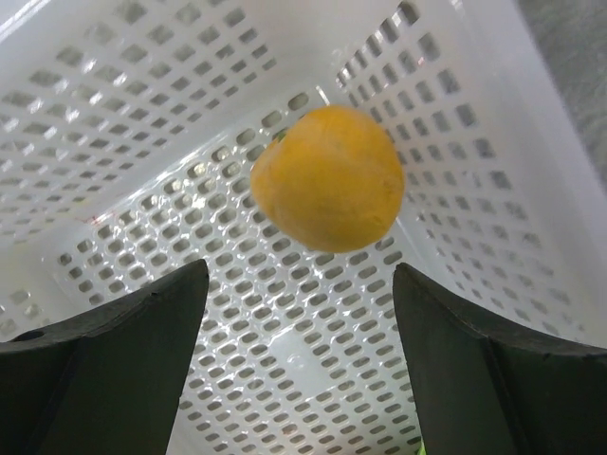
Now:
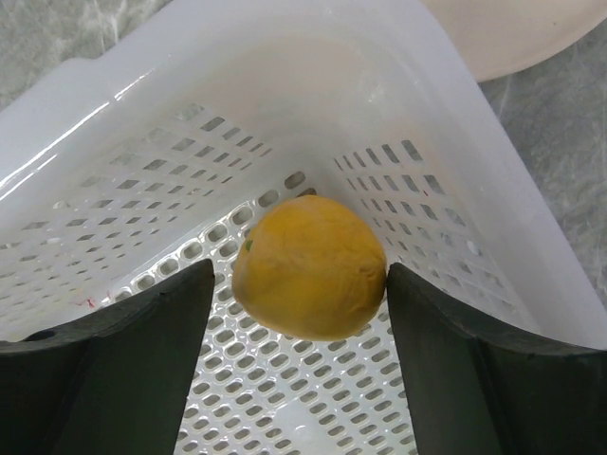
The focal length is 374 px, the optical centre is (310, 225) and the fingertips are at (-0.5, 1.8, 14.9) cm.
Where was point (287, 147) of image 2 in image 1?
[291, 61]
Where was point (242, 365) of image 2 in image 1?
[240, 290]
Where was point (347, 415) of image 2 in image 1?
[341, 346]
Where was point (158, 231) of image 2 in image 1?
[163, 145]
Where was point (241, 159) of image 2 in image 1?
[245, 64]
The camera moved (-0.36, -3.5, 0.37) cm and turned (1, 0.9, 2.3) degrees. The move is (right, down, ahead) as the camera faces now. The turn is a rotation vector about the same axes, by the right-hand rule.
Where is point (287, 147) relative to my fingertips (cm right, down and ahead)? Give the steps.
Match in image 1: (291, 61)
Lens distortion: small
With the camera's turn undone = (291, 61) rotated by (-1, -0.9, -2.3) degrees = (279, 70)
Disparity in y = 70 - 147 = -77 px
Pixels from centre = 70 - 225 = -155 px
Depth = (focal length × move down - pixels from centre × move ahead) / disparity = (374 × (-3.5) - (-155) × 0.37) / (-77) = (-1309 - (-57.35)) / (-77) = -1251.65 / (-77) = 16.3 cm
Right of the camera = (x - centre x) × depth / focal length = (287 - 310) × 16.3 / 374 = -1.0 cm
Down from the camera = (y - centre y) × depth / focal length = (147 - 225) × 16.3 / 374 = -3.4 cm
Offset = (right, down, depth) - fingertips = (-1.0, -3.4, 16.3) - (-0.5, 1.8, 14.9) = (-0.5, -5.2, 1.4) cm
Would the fingertips close on that exact spot? no
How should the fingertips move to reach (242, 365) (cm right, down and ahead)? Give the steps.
Match in image 1: (240, 290)
Lens distortion: small
With the camera's turn undone = (240, 290) rotated by (-1, -0.9, -2.3) degrees = (236, 300)
Disparity in y = 300 - 365 = -65 px
Pixels from centre = 300 - 225 = 75 px
Depth = (focal length × move down - pixels from centre × move ahead) / disparity = (374 × (-3.5) - 75 × 0.37) / (-65) = (-1309 - 27.75) / (-65) = -1336.75 / (-65) = 20.6 cm
Right of the camera = (x - centre x) × depth / focal length = (242 - 310) × 20.6 / 374 = -3.7 cm
Down from the camera = (y - centre y) × depth / focal length = (365 - 225) × 20.6 / 374 = 7.7 cm
Offset = (right, down, depth) - fingertips = (-3.7, 7.7, 20.6) - (-0.5, 1.8, 14.9) = (-3.2, 5.9, 5.7) cm
Would the fingertips close on that exact spot? no
